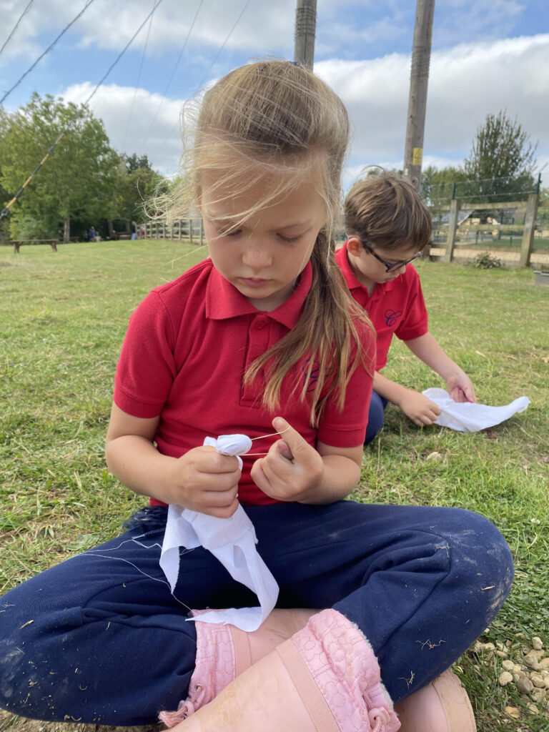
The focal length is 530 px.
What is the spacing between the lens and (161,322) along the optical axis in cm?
126

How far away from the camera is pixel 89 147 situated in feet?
105

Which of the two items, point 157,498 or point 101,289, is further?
point 101,289

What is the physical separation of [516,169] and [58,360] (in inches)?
950

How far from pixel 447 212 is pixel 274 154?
12261mm

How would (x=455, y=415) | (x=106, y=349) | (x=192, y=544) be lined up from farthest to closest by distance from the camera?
(x=106, y=349) → (x=455, y=415) → (x=192, y=544)

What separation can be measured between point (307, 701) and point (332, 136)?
1.09m

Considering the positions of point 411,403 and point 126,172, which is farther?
point 126,172

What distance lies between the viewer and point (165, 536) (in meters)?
1.14

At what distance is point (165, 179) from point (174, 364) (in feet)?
1.54

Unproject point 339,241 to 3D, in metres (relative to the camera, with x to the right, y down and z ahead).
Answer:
(0.26, -0.50, 2.17)

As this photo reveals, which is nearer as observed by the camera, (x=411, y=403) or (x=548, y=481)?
(x=548, y=481)

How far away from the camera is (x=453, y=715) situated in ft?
3.18

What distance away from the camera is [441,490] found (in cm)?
187

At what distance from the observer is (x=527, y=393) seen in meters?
2.94

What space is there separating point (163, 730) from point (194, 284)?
3.04 feet

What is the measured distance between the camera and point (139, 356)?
4.09 feet

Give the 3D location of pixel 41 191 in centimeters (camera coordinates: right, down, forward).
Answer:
(-1363, -1024, 3131)

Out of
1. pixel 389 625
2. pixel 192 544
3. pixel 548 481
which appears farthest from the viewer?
pixel 548 481

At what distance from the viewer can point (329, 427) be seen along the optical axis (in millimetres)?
1374

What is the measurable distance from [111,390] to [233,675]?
195 centimetres

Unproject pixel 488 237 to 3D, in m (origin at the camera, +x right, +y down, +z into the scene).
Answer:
(4.48, -2.69, 11.19)

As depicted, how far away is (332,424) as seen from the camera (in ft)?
4.49
